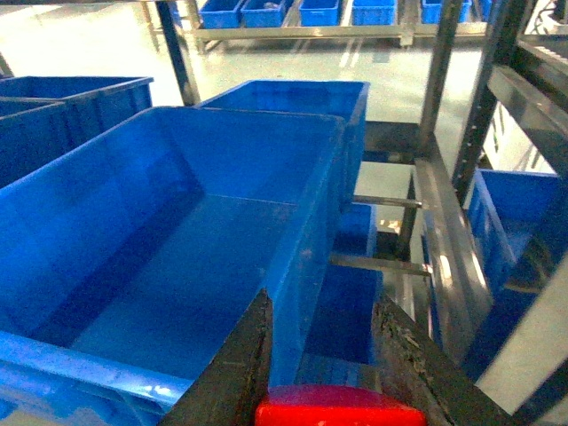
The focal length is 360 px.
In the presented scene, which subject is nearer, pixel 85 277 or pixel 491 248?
pixel 85 277

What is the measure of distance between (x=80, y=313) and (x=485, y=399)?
1.584ft

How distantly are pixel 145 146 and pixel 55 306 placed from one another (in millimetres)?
267

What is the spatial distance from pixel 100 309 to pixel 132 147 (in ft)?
0.797

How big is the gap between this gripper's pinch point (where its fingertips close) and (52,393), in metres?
0.192

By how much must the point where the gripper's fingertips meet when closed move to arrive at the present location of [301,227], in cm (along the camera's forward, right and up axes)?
(20.6, 0.1, 1.8)

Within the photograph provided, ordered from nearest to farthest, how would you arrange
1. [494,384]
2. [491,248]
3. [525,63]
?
[494,384] < [525,63] < [491,248]

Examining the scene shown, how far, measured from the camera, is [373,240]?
114.8 cm

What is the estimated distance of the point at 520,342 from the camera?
243 mm

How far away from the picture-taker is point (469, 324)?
0.429 metres

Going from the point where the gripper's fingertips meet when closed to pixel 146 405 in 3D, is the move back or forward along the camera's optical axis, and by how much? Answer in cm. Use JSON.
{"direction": "forward", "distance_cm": 9.9}

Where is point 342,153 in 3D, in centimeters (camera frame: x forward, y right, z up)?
(49.2, 7.3, 9.4)

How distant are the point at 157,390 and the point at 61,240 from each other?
1.101ft

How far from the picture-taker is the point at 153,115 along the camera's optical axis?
575mm

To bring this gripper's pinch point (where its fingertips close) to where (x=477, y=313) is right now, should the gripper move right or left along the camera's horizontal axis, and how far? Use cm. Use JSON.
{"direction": "right", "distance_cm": 21.9}

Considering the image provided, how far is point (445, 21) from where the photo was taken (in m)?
0.774

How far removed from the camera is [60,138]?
0.751 metres

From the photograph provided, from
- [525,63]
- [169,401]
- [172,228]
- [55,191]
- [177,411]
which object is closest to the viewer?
[177,411]

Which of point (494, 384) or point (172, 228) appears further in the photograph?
point (172, 228)

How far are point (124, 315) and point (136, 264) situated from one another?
0.304 feet

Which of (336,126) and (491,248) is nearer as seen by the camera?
(336,126)

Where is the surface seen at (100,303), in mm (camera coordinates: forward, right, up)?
(452, -241, -104)

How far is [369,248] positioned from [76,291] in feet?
2.763

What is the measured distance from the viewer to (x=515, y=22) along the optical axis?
697mm

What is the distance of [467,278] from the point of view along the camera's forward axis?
0.482 metres

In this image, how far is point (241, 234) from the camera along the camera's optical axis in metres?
0.560

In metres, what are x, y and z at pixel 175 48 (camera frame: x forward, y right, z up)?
(0.915, -0.296, 0.451)
